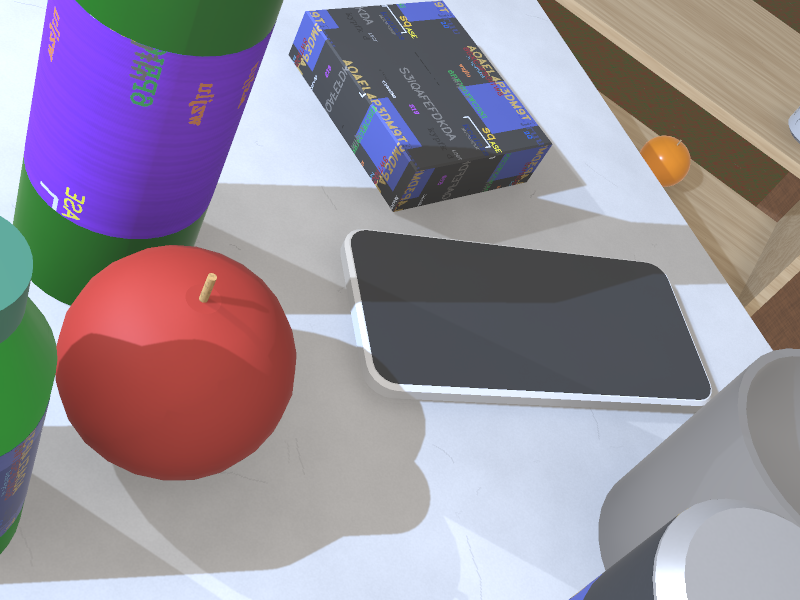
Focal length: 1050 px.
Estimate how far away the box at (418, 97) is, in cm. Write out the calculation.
Physical size ≈ 9.8 cm
Endpoints: (358, 7), (481, 191)
Size in the image = √((481 − 358)² + (191 − 7)²) = 221 px
Distance = focal length × physical size / size in the image = 1050 × 9.8 / 221 = 46.6 cm
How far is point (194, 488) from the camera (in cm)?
32.4
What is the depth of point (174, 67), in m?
0.270
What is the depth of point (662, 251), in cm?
48.3
